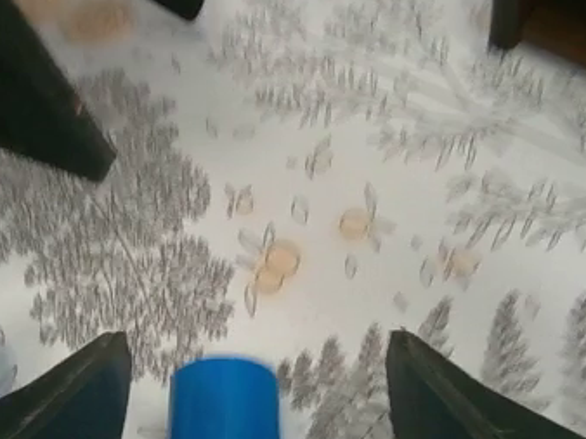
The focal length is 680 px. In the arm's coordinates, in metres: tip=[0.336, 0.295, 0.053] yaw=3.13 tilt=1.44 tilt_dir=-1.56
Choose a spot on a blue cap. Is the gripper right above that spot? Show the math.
Blue cap: pixel (224, 434)
Going straight down, the gripper lands at: (264, 367)
Offset right in the picture ~ -0.009 m
Offset up in the picture ~ -0.017 m
Picture right, in the arm's axes = (cos(yaw), sin(yaw)) = (cos(3.13), sin(3.13)) = (-1.000, 0.012)
Picture up, in the arm's axes = (-sin(yaw), cos(yaw)) = (-0.012, -1.000)
Move = offset right * picture right + offset up * picture up = -0.009 * (-1.000, 0.012) + (-0.017) * (-0.012, -1.000) = (0.009, 0.017) m
New position = tip + move = (0.336, 0.295) + (0.009, 0.017) = (0.345, 0.312) m
Distance to move = sqrt(0.009**2 + 0.017**2) = 0.019 m
Lined up (within 0.02 m)? 0.019 < 0.02, so yes
